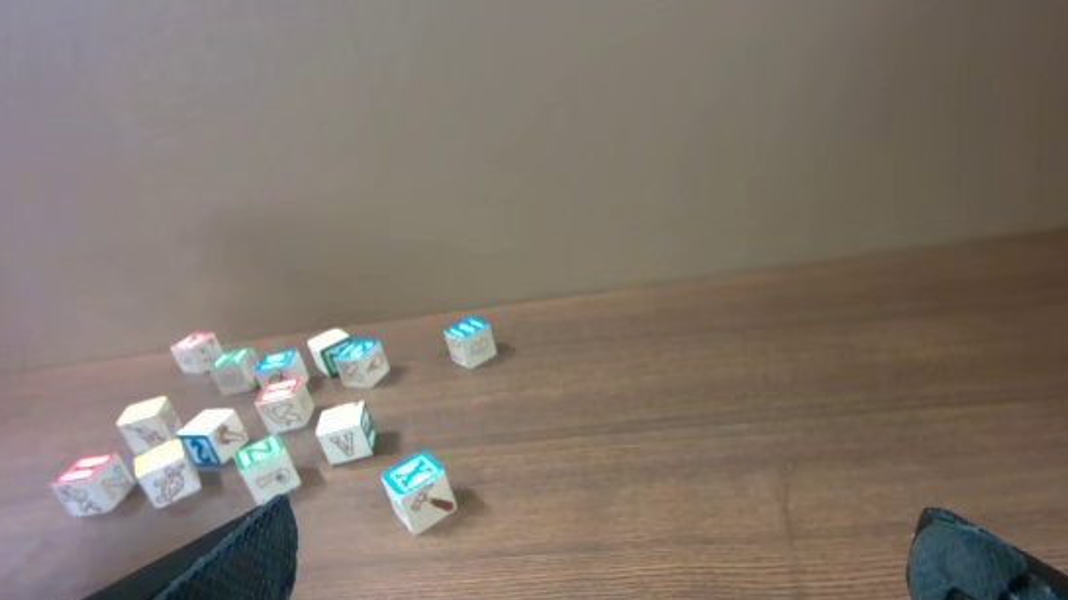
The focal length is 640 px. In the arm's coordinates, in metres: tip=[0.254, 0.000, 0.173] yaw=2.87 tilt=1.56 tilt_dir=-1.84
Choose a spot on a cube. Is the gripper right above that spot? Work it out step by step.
Cube: at (416, 481)
Where the gripper would land: below the picture
Error right in the picture ≈ -0.133 m
Error up in the picture ≈ 0.212 m
Picture right, in the arm's axes = (cos(yaw), sin(yaw)) = (cos(2.87), sin(2.87)) = (-0.963, 0.268)
Picture up, in the arm's axes = (-sin(yaw), cos(yaw)) = (-0.268, -0.963)
Move = error right × picture right + error up × picture up = -0.133 × (-0.963, 0.268) + 0.212 × (-0.268, -0.963) = (0.071, -0.240) m
Goal = tip + move = (0.254, 0.000) + (0.071, -0.240) = (0.325, -0.240) m
Distance to move = √(0.071² + (-0.240)²) = 0.250 m
Lined up (within 0.02 m)? 0.250 ≥ 0.02, so no
